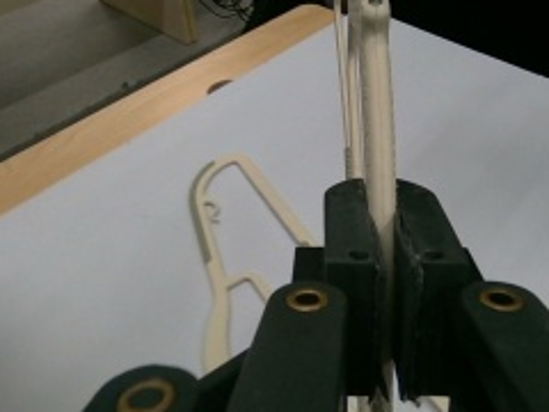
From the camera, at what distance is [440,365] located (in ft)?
0.257

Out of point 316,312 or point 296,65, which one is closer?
point 316,312

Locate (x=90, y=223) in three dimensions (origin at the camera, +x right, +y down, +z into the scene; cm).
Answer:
(-15.8, 1.4, 44.8)

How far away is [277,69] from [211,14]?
4.792 feet

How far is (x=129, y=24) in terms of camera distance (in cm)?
196.7

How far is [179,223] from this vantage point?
17.39 inches

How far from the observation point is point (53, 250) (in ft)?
1.410

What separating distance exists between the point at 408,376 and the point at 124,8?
7.172 feet

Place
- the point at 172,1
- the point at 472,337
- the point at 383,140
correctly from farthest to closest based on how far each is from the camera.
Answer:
1. the point at 172,1
2. the point at 383,140
3. the point at 472,337

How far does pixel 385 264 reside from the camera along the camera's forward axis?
9.0cm

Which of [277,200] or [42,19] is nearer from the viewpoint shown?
[277,200]

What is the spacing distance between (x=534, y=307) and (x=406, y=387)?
0.087 feet

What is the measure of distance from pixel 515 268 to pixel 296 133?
250 mm

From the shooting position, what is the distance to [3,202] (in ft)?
1.637

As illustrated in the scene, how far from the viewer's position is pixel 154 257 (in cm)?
41.8

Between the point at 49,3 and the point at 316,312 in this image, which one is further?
the point at 49,3

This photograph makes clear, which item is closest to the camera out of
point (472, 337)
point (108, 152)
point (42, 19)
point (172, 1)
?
point (472, 337)

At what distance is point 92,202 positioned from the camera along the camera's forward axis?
0.465m

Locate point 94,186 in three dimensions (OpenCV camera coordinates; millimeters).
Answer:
(-165, -19, 478)

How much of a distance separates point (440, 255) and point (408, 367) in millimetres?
19

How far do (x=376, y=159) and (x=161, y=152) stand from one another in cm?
44.1

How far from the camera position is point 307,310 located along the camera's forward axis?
70 millimetres

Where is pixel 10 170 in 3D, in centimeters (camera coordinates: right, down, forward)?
(-26.5, -3.6, 52.8)
